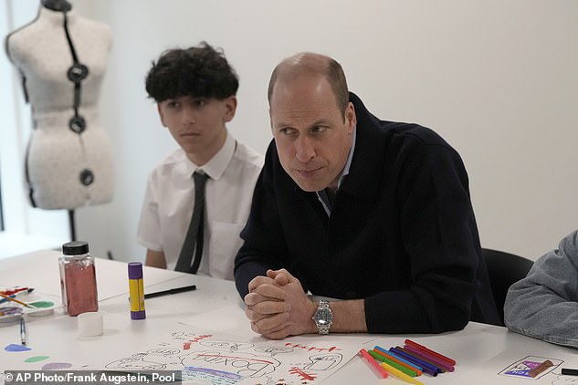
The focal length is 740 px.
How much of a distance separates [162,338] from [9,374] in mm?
332

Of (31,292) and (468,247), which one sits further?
(31,292)

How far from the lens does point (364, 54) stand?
11.0 feet

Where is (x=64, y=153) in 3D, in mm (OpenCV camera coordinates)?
(-1008, -174, 3318)

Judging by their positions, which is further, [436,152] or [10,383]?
[436,152]

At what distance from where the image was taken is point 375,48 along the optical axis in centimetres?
332

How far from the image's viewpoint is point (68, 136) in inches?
132

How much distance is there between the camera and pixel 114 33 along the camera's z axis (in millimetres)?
4281

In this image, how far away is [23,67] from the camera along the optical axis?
326 cm

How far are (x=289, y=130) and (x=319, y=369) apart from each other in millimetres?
560

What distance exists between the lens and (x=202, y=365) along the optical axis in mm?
1467

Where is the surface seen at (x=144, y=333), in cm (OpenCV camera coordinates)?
(-33, 32, 169)

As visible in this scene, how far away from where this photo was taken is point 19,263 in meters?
2.43

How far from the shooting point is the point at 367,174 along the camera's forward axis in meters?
1.77

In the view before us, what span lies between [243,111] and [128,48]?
2.96ft

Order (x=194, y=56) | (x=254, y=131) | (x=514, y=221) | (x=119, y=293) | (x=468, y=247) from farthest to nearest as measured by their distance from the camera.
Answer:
(x=254, y=131)
(x=514, y=221)
(x=194, y=56)
(x=119, y=293)
(x=468, y=247)

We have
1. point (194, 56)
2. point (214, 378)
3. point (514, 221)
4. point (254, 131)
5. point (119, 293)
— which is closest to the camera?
point (214, 378)

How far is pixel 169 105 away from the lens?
2.51 meters

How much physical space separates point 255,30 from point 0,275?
76.0 inches

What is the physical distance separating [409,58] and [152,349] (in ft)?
6.78

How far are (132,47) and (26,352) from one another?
2.91 metres

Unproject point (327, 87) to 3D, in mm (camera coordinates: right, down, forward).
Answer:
(87, -239, 1677)

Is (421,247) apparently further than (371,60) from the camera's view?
No
